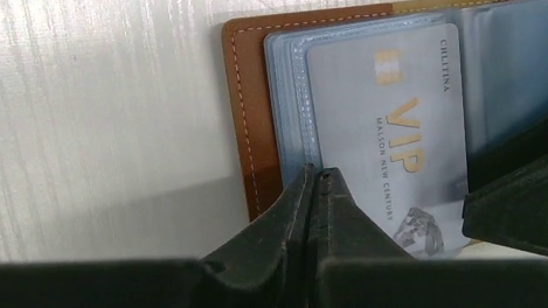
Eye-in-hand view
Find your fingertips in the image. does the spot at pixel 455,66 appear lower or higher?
In the image, the spot at pixel 455,66 appears higher than the fingertips.
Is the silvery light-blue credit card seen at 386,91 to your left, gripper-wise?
No
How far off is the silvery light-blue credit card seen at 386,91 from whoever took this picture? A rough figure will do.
Roughly 15 cm from the viewpoint.
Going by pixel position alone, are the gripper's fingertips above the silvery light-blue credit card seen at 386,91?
No.
